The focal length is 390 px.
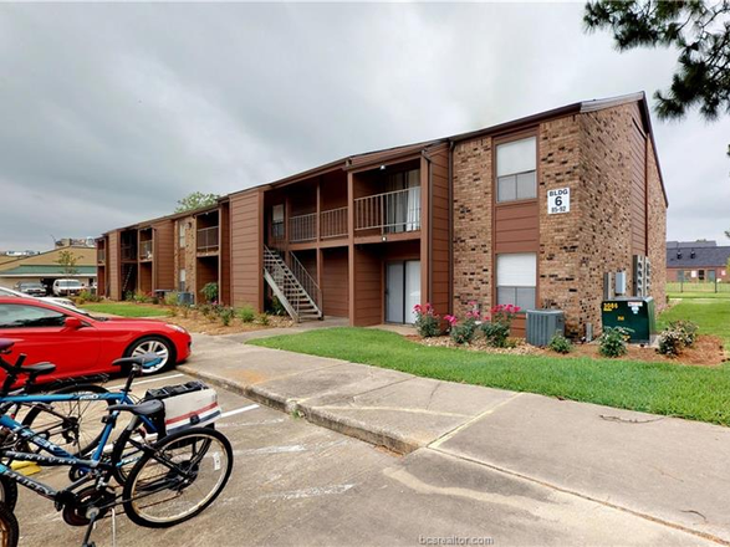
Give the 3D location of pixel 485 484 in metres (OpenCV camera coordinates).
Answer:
(0.94, 1.63, 3.01)

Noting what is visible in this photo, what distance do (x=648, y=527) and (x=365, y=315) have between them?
1041 centimetres

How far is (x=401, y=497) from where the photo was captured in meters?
2.92

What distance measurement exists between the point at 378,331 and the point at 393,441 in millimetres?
7334

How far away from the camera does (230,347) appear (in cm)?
919

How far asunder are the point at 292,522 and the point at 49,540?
1591mm

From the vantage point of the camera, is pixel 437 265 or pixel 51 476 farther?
pixel 437 265

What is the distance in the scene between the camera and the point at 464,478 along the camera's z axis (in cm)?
312

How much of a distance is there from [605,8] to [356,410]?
22.6ft

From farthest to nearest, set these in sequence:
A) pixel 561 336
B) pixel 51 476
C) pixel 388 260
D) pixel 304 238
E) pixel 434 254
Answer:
pixel 304 238 > pixel 388 260 > pixel 434 254 > pixel 561 336 > pixel 51 476

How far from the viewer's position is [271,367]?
6.99 metres

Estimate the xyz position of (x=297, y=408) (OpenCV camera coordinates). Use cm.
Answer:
(-83, 167, 491)

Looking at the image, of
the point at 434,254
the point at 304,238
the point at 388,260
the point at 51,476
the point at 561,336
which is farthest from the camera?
the point at 304,238

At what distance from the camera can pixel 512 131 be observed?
9.89m

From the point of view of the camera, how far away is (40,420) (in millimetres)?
3417

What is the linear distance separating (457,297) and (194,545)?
941cm

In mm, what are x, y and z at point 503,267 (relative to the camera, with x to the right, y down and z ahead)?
(3656, -151, 10228)

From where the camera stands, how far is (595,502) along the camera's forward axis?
270cm

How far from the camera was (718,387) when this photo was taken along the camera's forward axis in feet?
16.1

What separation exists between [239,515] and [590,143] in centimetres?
1032

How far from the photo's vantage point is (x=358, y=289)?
12.6 m

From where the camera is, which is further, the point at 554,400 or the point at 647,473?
the point at 554,400

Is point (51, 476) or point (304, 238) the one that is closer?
point (51, 476)
